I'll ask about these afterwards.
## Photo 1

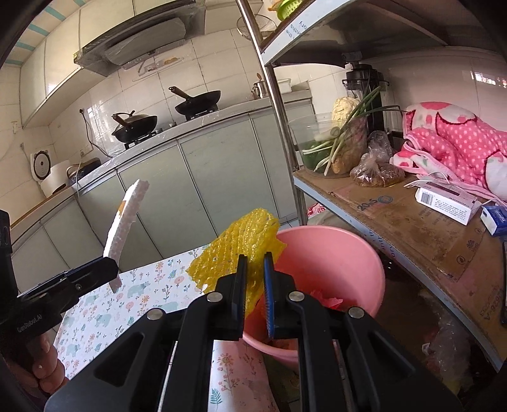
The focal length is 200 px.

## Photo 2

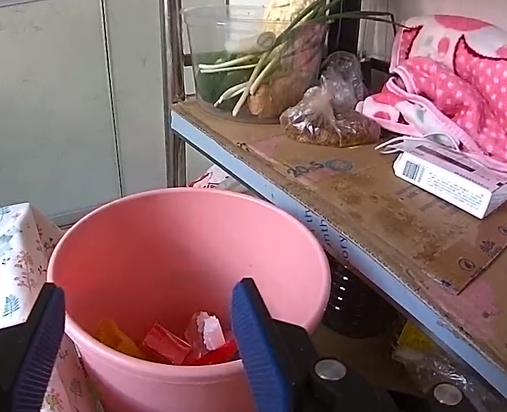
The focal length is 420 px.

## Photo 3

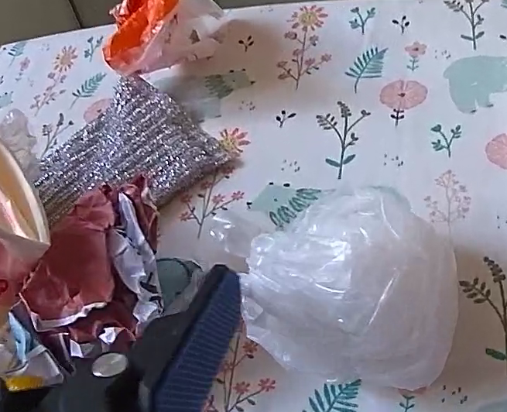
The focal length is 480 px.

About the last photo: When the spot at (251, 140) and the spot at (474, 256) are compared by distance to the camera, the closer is the spot at (474, 256).
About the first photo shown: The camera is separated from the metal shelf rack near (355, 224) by 13 inches.
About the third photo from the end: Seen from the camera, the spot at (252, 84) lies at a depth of 53 inches.
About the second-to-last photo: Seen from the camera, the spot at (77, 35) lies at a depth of 37 inches.
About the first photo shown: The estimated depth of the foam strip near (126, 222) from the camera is 5 inches.
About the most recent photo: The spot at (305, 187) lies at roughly 8 inches from the camera.
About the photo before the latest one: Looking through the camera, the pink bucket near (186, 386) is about 9 inches away.
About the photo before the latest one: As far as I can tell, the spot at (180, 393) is 10 inches from the camera.
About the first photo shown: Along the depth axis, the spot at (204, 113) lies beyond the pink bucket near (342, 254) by 32 inches.
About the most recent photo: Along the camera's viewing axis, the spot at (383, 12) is 9 inches out.
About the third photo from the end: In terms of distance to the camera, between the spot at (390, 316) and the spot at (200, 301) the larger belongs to the spot at (390, 316).
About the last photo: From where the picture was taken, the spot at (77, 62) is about 12 inches away.
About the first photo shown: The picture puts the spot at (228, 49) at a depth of 46 inches.
